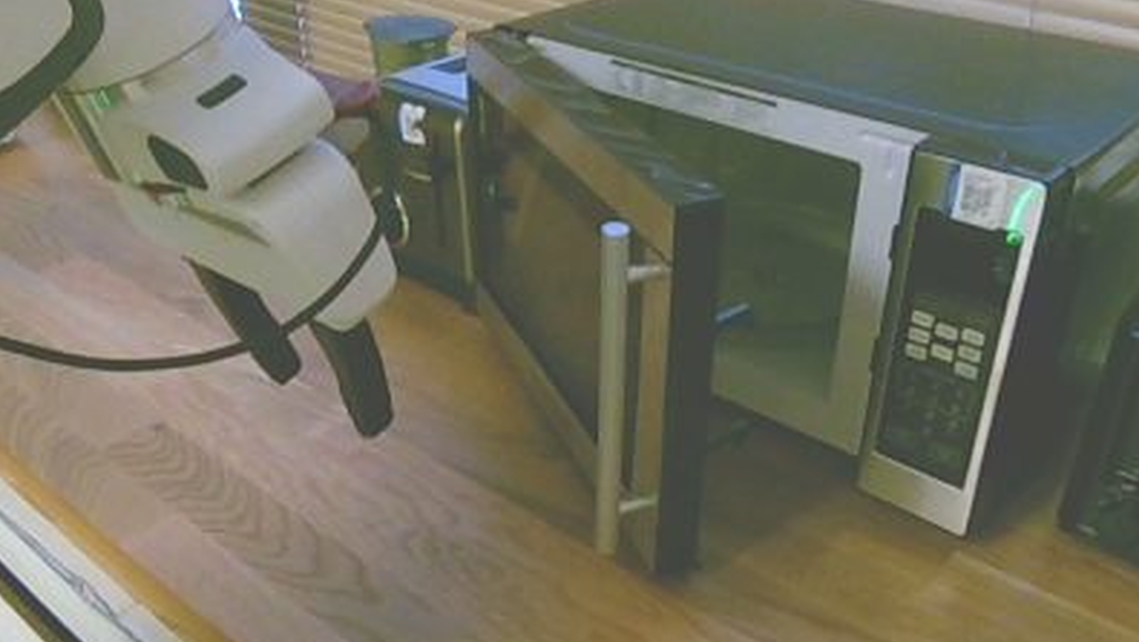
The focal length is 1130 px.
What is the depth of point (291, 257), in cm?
47.1
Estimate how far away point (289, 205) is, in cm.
46.4
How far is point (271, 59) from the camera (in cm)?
48.5
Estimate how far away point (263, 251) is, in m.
0.50
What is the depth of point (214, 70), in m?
0.48
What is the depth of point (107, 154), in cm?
48.8
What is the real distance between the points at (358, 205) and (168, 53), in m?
0.10
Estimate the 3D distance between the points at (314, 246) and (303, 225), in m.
0.01
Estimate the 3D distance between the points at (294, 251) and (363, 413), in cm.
13.5
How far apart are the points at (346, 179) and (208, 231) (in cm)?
9.7
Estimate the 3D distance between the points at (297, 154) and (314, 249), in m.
0.04
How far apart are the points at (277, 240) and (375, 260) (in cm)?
4.6
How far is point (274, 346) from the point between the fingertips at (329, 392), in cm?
4.4
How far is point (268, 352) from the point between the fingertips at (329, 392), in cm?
4.4
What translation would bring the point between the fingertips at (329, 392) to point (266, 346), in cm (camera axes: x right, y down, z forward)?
-3.7, -2.5, 0.9
